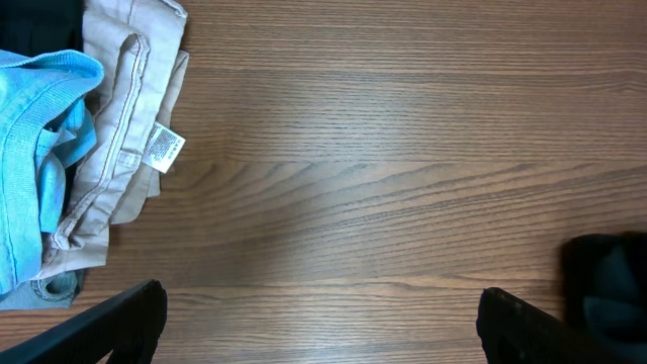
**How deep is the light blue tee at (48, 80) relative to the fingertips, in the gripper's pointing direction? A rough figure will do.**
Estimated 120 millimetres.

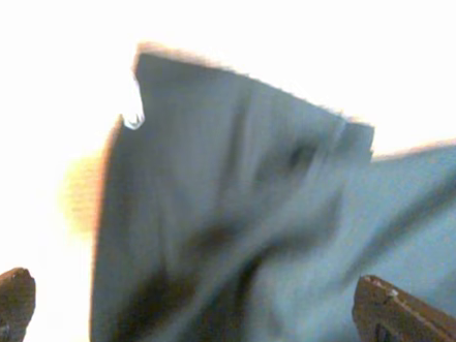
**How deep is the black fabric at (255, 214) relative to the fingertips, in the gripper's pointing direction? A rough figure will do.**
Estimated 106 millimetres.

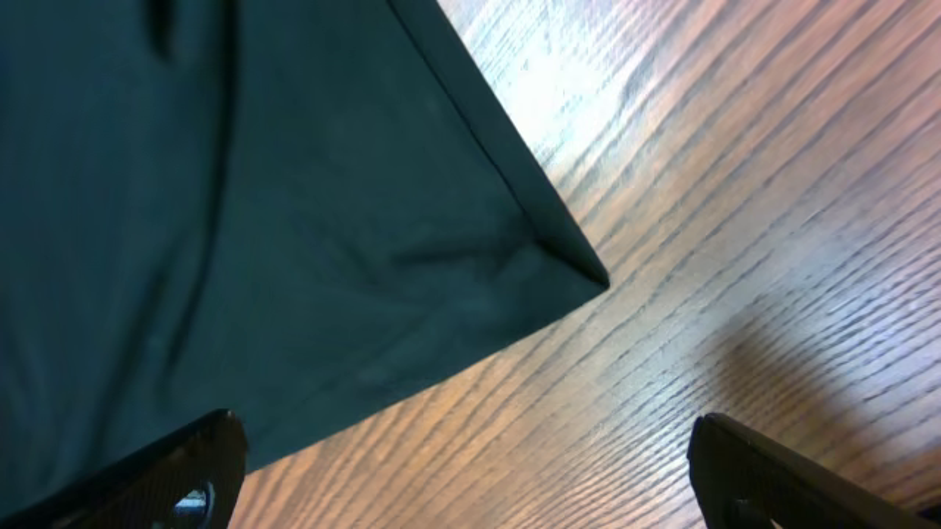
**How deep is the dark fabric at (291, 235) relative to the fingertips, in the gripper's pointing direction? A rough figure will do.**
Estimated 160 millimetres.

